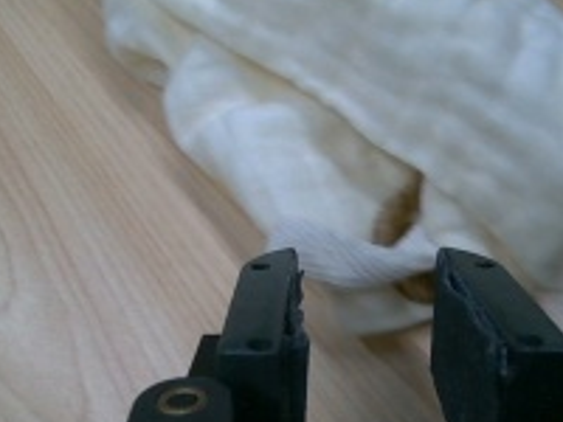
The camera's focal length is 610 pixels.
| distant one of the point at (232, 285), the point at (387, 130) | point at (232, 285) |
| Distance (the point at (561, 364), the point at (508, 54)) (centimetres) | 4.6 |
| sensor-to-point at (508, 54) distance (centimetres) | 8.8 |
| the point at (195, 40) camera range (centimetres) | 14.3 |
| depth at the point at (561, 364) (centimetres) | 6.4 |
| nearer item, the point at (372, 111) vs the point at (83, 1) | point at (372, 111) |
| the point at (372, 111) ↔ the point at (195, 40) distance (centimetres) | 4.7 |
